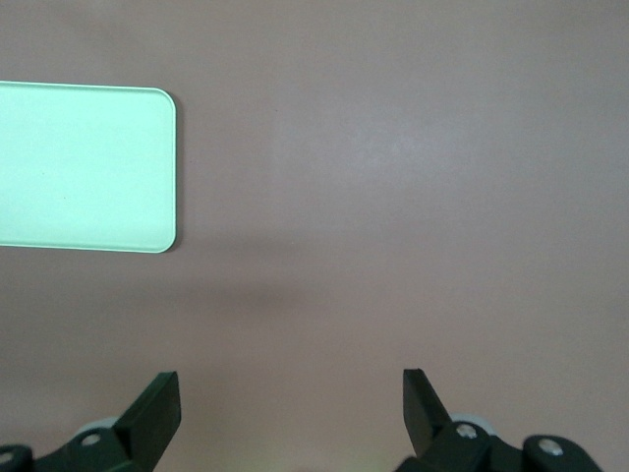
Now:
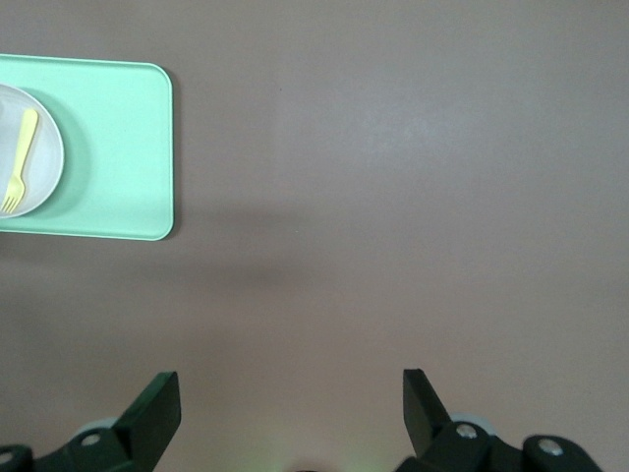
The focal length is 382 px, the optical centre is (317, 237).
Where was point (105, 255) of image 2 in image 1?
[109, 269]
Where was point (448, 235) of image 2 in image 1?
[437, 244]
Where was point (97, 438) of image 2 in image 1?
on the gripper
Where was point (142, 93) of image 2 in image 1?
[146, 116]
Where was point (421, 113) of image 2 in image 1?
[407, 130]
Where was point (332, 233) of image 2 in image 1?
[326, 244]
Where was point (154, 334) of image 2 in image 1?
[156, 346]
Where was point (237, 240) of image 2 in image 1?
[236, 252]
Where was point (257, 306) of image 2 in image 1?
[255, 316]
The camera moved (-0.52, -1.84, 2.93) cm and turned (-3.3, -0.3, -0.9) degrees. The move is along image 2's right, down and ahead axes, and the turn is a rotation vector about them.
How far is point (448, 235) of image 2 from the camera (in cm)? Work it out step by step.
Same point in image 1: (437, 244)
Lens distortion: small
With the camera's turn undone = (437, 244) rotated by (3.3, 0.3, 0.9) degrees = (439, 224)
Shift in y = 224 − 235 = -11 px
Pixels from centre = 224 − 237 = -13 px
Depth = (focal length × move down − pixels from centre × move ahead) ÷ shift = (382 × (-1.84) − (-13) × 2.93) ÷ (-11) = (-702.88 − (-38.09)) ÷ (-11) = -664.79 ÷ (-11) = 60.4 cm
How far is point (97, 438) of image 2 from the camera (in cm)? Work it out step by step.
Same point in image 1: it moves with the camera, so can't triangulate
Estimated depth ≈ 10.3 cm
